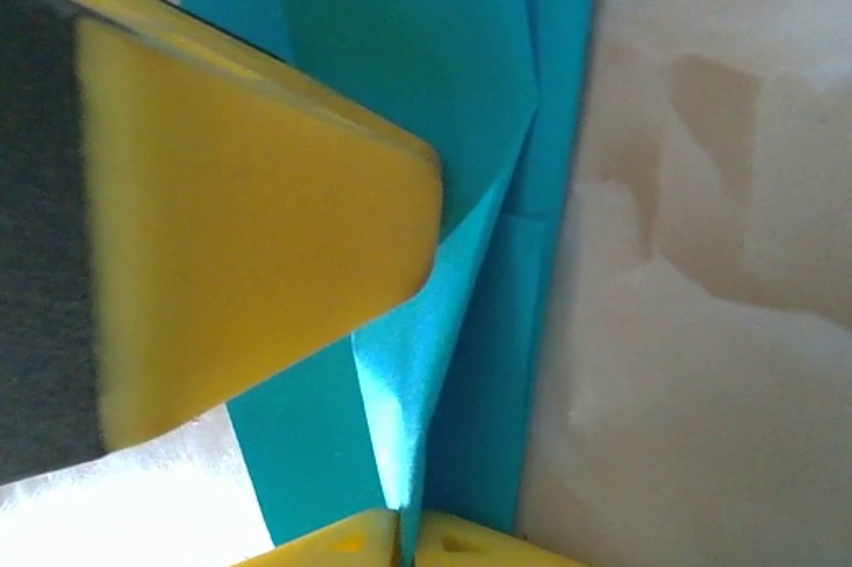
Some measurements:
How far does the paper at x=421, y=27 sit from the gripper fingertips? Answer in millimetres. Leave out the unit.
71
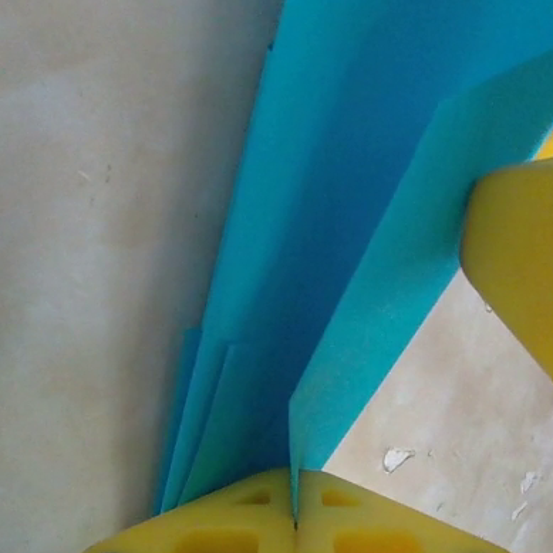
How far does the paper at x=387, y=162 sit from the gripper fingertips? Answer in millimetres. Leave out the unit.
57
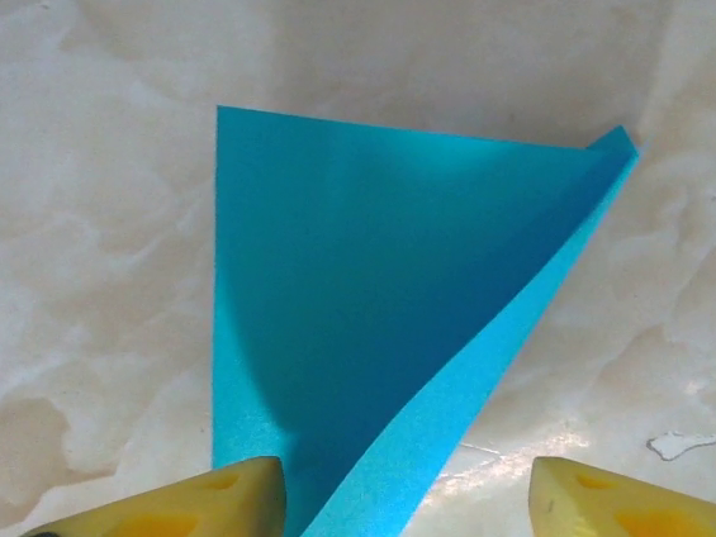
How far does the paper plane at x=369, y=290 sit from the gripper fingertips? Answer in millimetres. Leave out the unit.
40
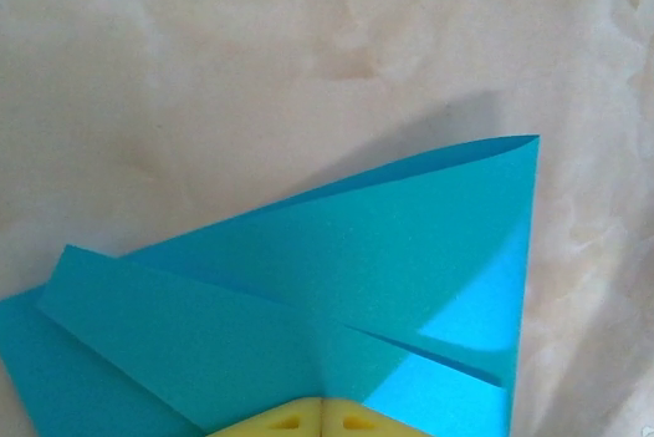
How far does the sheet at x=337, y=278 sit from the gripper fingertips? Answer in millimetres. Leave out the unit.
29
